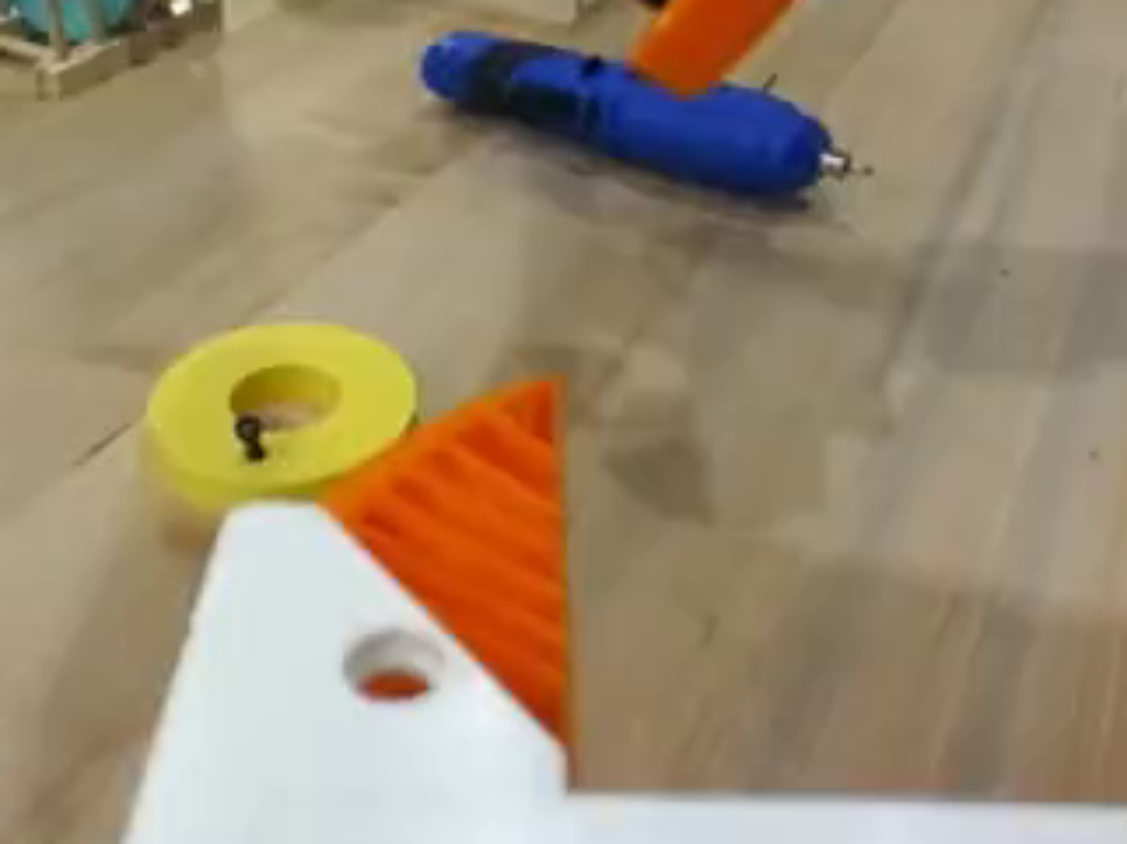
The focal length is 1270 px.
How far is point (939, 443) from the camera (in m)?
0.449
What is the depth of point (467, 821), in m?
0.108
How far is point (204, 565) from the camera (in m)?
0.382
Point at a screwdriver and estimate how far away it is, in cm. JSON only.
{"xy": [726, 141], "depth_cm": 56.5}
